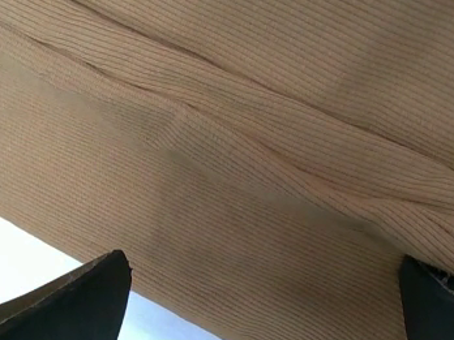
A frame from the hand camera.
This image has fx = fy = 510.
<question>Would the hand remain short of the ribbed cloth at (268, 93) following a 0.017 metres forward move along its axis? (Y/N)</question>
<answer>Y</answer>
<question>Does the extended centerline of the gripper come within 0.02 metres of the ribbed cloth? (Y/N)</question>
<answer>N</answer>
